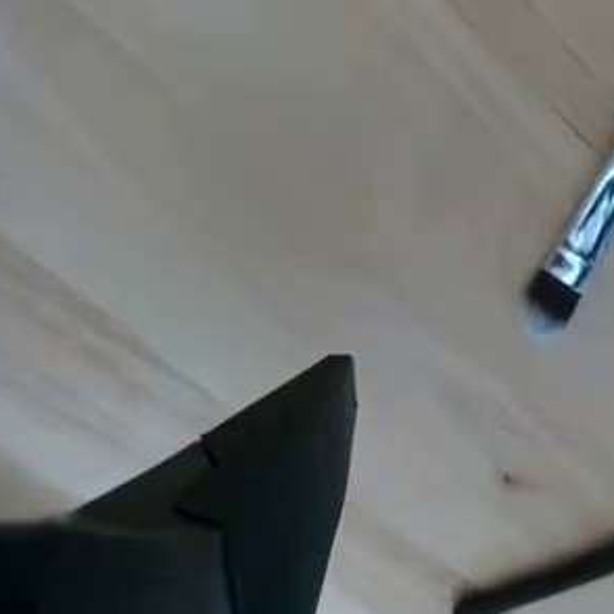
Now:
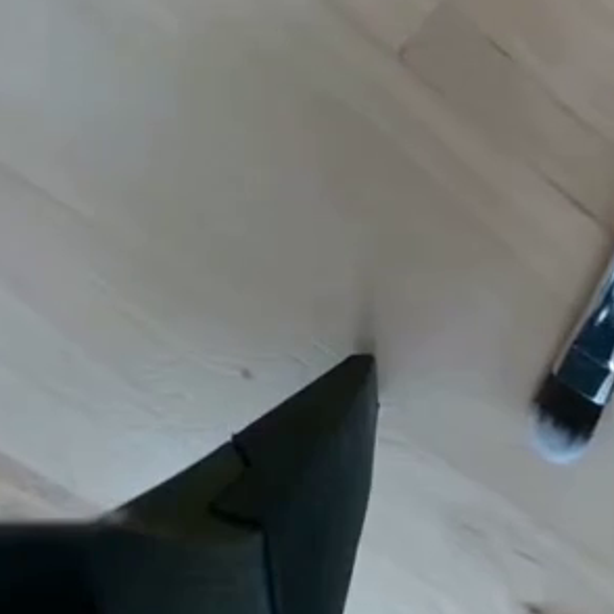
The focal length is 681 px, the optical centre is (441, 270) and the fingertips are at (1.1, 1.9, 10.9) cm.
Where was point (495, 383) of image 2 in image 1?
[491, 277]
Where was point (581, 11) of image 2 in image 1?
out of view
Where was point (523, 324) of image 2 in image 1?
[518, 226]
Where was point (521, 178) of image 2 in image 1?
[532, 105]
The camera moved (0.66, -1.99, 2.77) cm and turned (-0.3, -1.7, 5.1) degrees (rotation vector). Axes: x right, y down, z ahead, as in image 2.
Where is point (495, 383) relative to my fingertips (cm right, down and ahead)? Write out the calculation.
Same point in image 1: (491, 277)
Lens distortion: small
With the camera's turn undone = (491, 277) rotated by (0.3, 1.7, -5.1) degrees = (512, 268)
Shift in y = 268 - 383 = -115 px
Pixels from centre = 268 - 270 = -2 px
Depth = (focal length * move down - pixels from centre * move ahead) / shift = (681 * (-1.99) - (-2) * 2.77) / (-115) = (-1355.19 - (-5.54)) / (-115) = -1349.65 / (-115) = 11.7 cm
Right of the camera = (x - centre x) * depth / focal length = (495 - 441) * 11.7 / 681 = 0.9 cm
Down from the camera = (y - centre y) * depth / focal length = (383 - 270) * 11.7 / 681 = 1.9 cm
From the fingertips = (right, down, depth) - fingertips = (0.9, 1.9, 11.7) - (1.1, 1.9, 10.9) = (-0.2, 0.0, 0.8) cm
If I closed now, would that point be between the fingertips? maybe
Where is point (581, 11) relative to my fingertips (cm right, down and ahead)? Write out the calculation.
Same point in image 1: out of view, so can't triangulate
Estimated depth: about 9.1 cm
Right of the camera = (x - centre x) * depth / focal length = (581 - 441) * 9.1 / 681 = 1.9 cm
Down from the camera = (y - centre y) * depth / focal length = (11 - 270) * 9.1 / 681 = -3.5 cm
From the fingertips = (right, down, depth) - fingertips = (1.9, -3.5, 9.1) - (1.1, 1.9, 10.9) = (0.8, -5.4, -1.8) cm
If I closed now, would that point be between the fingertips? no
